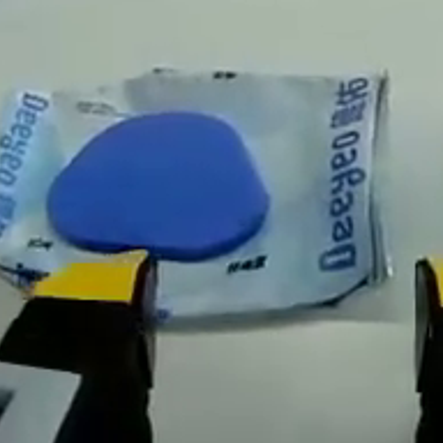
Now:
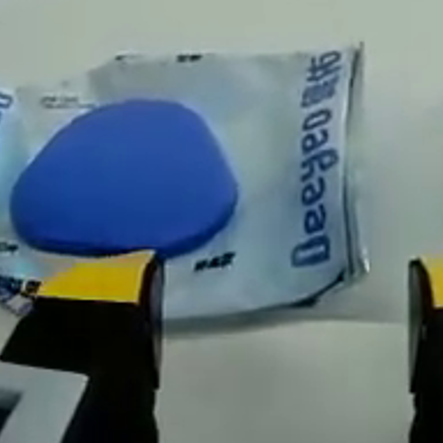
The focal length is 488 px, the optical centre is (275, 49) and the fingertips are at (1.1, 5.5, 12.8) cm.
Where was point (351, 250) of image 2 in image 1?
[375, 258]
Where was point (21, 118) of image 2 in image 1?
[57, 122]
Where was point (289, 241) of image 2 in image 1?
[317, 247]
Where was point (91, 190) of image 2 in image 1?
[125, 193]
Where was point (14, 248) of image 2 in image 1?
[49, 244]
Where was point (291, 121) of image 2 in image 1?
[322, 140]
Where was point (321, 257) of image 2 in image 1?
[348, 263]
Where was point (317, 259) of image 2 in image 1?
[343, 265]
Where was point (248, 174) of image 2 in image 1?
[278, 185]
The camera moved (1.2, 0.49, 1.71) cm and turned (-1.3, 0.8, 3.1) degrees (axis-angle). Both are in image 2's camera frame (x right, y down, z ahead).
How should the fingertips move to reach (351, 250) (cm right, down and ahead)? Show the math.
In image 1: (375, 258)
Lens distortion: too large to triangulate
Depth ≈ 12.8 cm
Right of the camera ≈ 2.1 cm
Down from the camera ≈ 5.7 cm
Offset = (right, down, depth) − fingertips = (2.1, 5.7, 12.8) − (1.1, 5.5, 12.8) = (1.0, 0.2, 0.0) cm
Is that point where the fingertips would close? yes
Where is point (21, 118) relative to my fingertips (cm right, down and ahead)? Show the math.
In image 1: (57, 122)
Lens distortion: too large to triangulate
Depth ≈ 23.3 cm
Right of the camera ≈ -13.5 cm
Down from the camera ≈ 3.7 cm
Offset = (right, down, depth) − fingertips = (-13.5, 3.7, 23.3) − (1.1, 5.5, 12.8) = (-14.6, -1.8, 10.5) cm
Is that point where the fingertips would close? no
